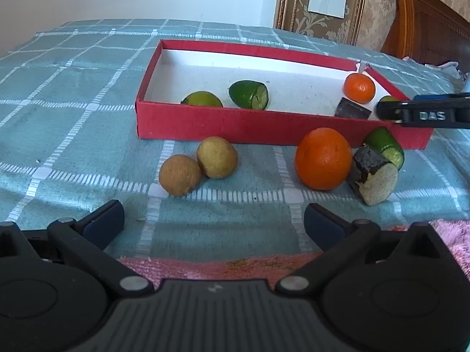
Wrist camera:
1. If the photo were rotated 180 degrees, which side of the small orange at pixel (359, 87) would the small brown fruit at pixel (180, 175) be on, left or right?
right
2. For an observer way out past the small orange at pixel (359, 87) and the small brown fruit at pixel (180, 175), facing the camera, which would be the foreground object, the small brown fruit at pixel (180, 175) or the small orange at pixel (359, 87)?
the small orange
3. If a robot correctly reported which side of the small brown fruit at pixel (180, 175) the small orange at pixel (359, 87) is on, what did it report, left or right?
right
4. If the two objects were actually the same size, which would look bigger in the image, the small brown fruit at pixel (180, 175) or the small orange at pixel (359, 87)?
the small brown fruit
